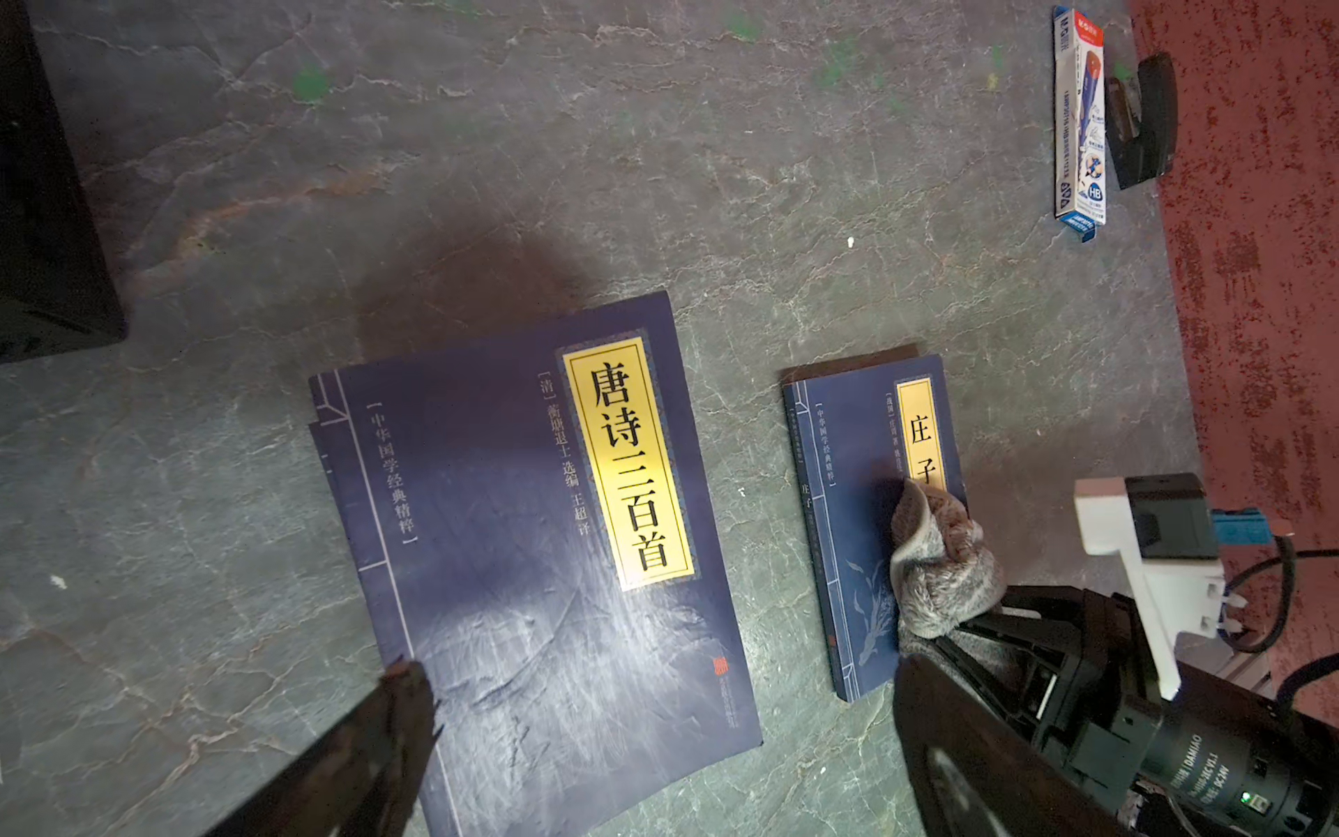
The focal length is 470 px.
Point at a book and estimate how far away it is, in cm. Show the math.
Position in the image: (513, 457)
Endpoints: (372, 623), (717, 540)
Apparent size = √((717 - 372)² + (623 - 540)²) = 355 px
True size ≈ 12.7 cm
Distance from the camera = focal length · true size / apparent size = 470 · 12.7 / 355 = 16.8 cm
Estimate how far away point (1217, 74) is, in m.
0.49
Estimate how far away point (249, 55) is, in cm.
19.9
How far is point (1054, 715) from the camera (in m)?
0.24
